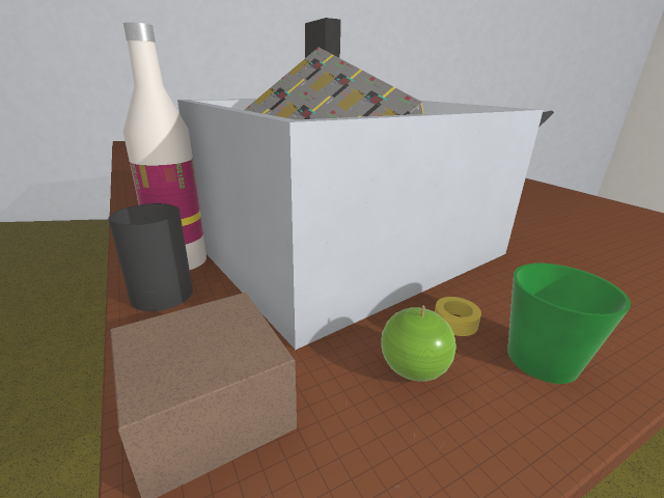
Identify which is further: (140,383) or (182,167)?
(182,167)

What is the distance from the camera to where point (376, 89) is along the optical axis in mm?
393

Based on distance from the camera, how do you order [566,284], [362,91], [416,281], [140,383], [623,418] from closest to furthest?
[140,383]
[623,418]
[566,284]
[362,91]
[416,281]

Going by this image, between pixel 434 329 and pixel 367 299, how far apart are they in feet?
0.364

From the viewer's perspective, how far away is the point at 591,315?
282 millimetres

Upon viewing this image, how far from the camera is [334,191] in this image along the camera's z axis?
0.319m

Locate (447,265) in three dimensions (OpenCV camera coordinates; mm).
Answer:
(157, 22, 484)

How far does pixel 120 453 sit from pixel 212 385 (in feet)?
0.339

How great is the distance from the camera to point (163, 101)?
428 mm

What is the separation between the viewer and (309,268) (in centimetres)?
33.5

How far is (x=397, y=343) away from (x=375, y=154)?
0.173 m

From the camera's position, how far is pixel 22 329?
1817 millimetres

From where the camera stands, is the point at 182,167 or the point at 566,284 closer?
the point at 566,284

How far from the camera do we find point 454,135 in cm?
39.3

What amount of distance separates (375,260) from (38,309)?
2323 millimetres

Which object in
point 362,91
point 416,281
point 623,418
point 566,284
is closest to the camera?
point 623,418

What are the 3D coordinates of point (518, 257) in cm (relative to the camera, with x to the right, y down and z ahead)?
(29.8, 1.4, 57.0)

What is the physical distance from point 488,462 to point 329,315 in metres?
0.185

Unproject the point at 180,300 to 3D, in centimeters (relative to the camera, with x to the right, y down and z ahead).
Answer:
(-18.3, 6.2, 42.9)

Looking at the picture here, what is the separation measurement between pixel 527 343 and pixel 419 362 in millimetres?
111

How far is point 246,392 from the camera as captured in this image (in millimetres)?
239

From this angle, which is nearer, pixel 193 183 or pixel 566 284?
pixel 566 284

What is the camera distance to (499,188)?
0.494 m
